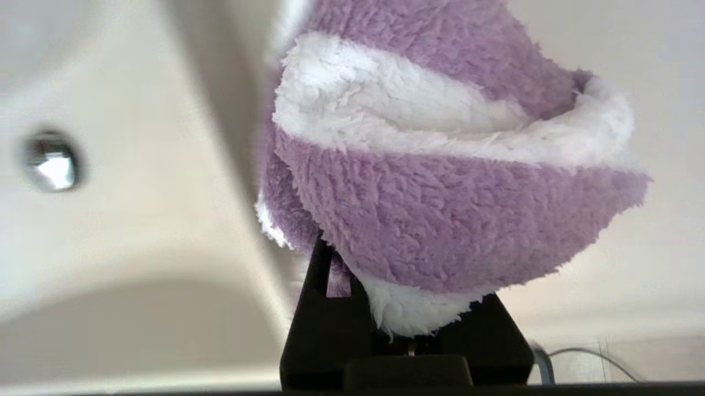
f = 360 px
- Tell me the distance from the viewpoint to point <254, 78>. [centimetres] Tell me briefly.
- Somewhere near 24.9cm.
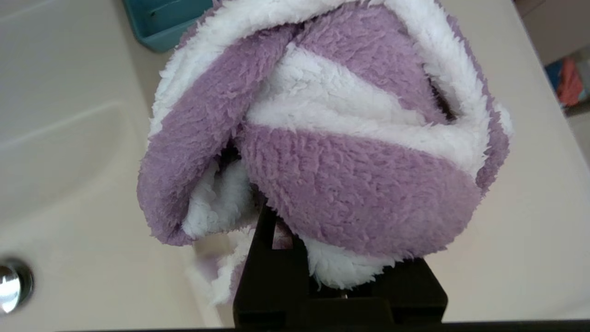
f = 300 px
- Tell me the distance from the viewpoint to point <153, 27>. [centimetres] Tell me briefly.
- Somewhere near 32.6cm.
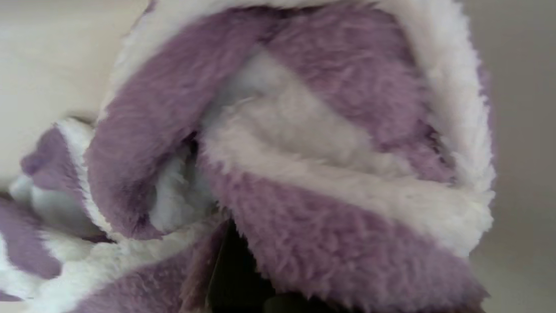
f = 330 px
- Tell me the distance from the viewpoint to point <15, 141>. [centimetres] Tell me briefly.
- Somewhere near 15.4cm.
